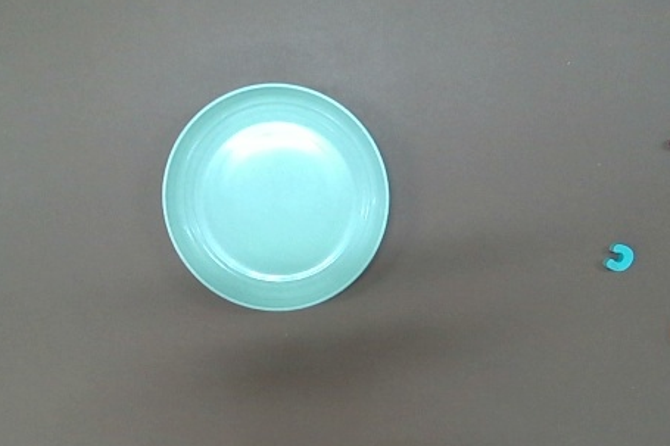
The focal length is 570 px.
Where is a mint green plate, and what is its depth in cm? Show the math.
Location: (276, 186)
Endpoints: (276, 84), (276, 309)
Span in the image = 309 - 84 = 225 px
Physical span ~ 19.6 cm
Distance = focal length * physical span / span in the image = 570 * 19.6 / 225 = 49.7 cm
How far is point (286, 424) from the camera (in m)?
0.564
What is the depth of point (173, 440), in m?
0.572
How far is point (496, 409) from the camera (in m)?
0.552
